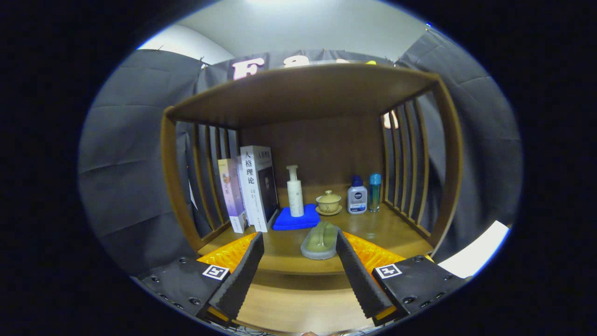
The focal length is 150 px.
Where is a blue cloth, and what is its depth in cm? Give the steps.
Pixel: (287, 222)
Edge pixels: (275, 220), (318, 214)
Apparent size = sqrt((318 - 275)^2 + (220 - 214)^2) = 43 px
Real size: about 12.6 cm
Distance = focal length * real size / apparent size = 150 * 12.6 / 43 = 44.0 cm
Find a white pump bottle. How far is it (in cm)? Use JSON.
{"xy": [295, 190], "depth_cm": 45.3}
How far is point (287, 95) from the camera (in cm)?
28.3
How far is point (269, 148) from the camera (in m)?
0.510
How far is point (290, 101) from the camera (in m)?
0.319
